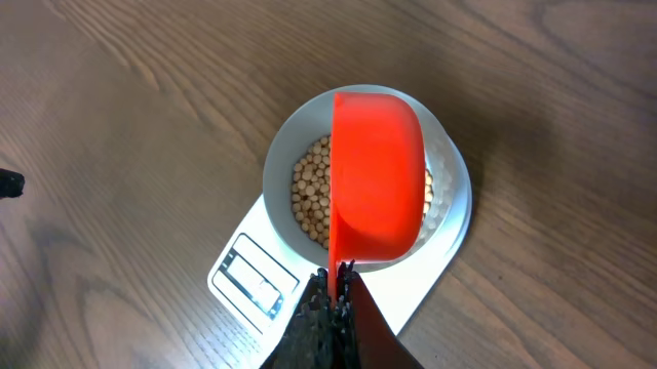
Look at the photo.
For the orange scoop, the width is 0.026 metres.
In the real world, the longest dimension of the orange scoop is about 0.051 metres.
